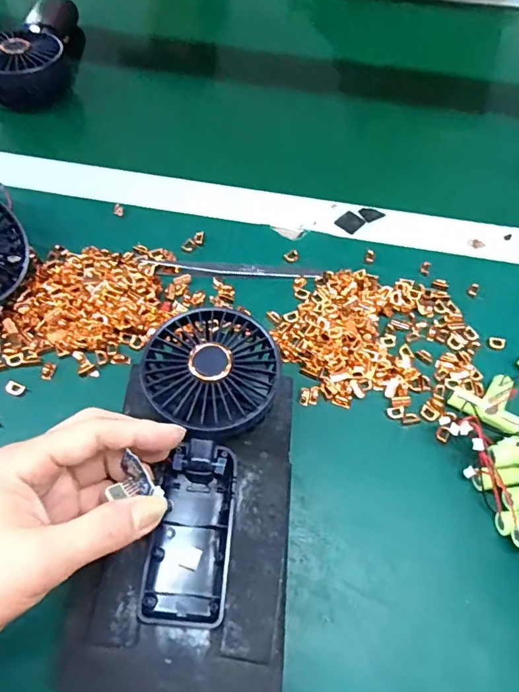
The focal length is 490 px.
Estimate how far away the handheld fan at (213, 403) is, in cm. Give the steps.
Opposite edges: (215, 308), (186, 625)
Real size across the line of sight ≈ 19.6 cm
Size in the image = √((215 - 186)² + (625 - 308)²) = 318 px
Distance = focal length × real size / size in the image = 490 × 19.6 / 318 = 30.2 cm
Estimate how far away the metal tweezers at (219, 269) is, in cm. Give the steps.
Opposite edges: (142, 263), (320, 277)
Real size across the line of sight ≈ 14.4 cm
Size in the image = √((320 - 142)² + (277 - 263)²) = 179 px
Distance = focal length × real size / size in the image = 490 × 14.4 / 179 = 39.4 cm
